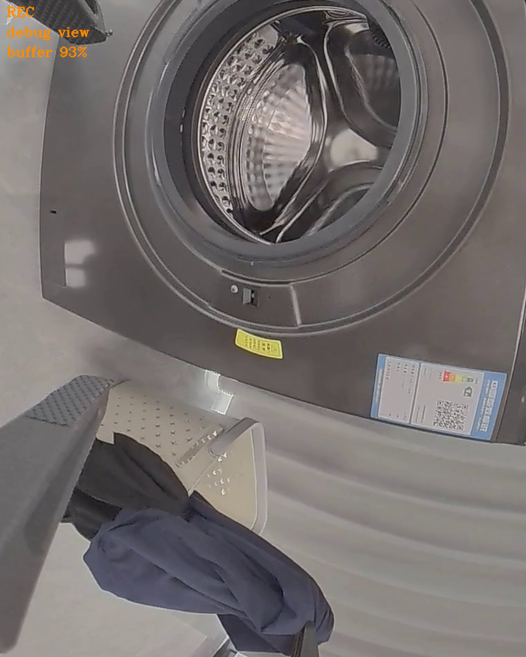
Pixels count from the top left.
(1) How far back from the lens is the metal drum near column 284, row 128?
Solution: 0.581 m
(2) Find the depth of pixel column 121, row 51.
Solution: 0.369 m
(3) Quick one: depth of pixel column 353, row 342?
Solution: 0.323 m
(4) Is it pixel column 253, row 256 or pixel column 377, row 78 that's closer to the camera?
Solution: Pixel column 253, row 256
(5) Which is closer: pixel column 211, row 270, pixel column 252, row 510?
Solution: Pixel column 211, row 270
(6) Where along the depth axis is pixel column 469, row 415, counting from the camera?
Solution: 0.289 m
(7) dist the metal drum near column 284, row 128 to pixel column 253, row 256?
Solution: 0.372 m
